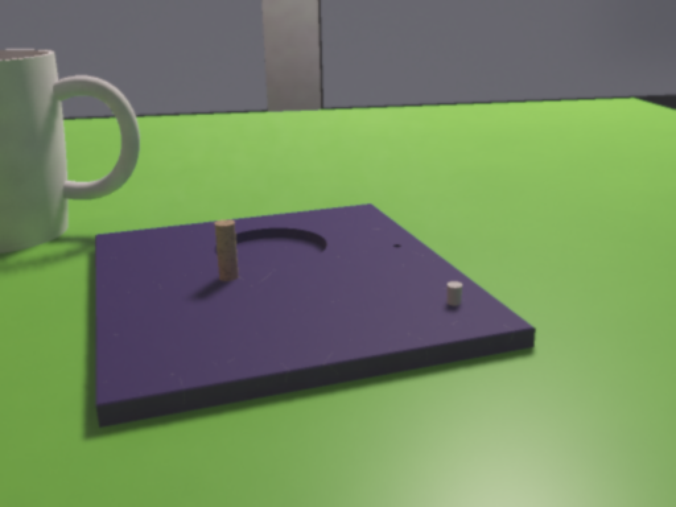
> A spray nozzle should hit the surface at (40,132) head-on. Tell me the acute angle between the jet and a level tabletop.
Around 3 degrees
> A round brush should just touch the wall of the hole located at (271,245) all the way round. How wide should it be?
Around 55 millimeters
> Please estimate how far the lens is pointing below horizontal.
Around 20 degrees
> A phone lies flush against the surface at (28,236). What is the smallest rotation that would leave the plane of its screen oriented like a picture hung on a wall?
Around 8 degrees
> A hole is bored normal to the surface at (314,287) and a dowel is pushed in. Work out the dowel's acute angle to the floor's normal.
Around 0 degrees
